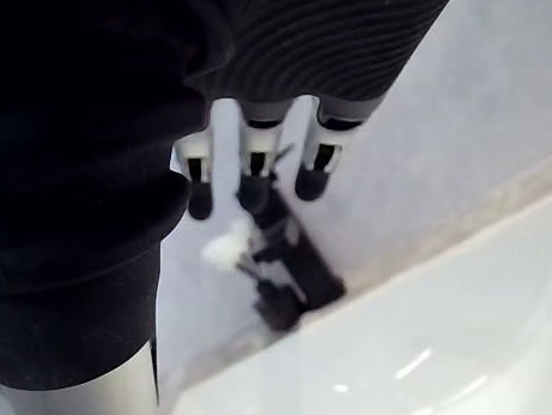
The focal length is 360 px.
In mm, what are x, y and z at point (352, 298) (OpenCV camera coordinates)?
(79, 95, 386)

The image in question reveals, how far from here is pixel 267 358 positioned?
15.97 inches

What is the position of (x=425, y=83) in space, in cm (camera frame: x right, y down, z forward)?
(16.0, -13.3, 43.4)

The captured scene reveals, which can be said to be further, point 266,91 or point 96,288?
point 266,91

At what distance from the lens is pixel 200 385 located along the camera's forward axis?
1.393ft

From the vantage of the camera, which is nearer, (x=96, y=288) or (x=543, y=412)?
(x=96, y=288)

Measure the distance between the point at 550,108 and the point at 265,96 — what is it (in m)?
0.451

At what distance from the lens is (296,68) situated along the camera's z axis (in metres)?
0.074

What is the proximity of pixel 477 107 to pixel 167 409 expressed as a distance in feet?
1.634

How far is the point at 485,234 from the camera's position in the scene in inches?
13.61

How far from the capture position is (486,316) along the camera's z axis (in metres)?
0.349

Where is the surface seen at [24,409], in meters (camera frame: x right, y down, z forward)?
(-0.044, 0.035, 0.055)

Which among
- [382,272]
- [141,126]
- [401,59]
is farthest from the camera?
[382,272]

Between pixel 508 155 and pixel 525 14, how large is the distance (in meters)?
0.138

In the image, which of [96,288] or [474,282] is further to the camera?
[474,282]

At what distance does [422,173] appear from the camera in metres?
0.447

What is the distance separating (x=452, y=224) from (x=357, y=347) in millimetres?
161

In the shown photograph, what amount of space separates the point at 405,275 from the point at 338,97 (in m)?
0.314

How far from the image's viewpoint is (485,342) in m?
0.347

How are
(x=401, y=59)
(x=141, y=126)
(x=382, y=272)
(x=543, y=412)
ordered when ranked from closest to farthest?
(x=141, y=126) → (x=401, y=59) → (x=543, y=412) → (x=382, y=272)

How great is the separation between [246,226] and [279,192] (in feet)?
0.194

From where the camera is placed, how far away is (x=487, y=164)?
439 millimetres

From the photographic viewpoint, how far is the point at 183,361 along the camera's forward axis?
0.541m
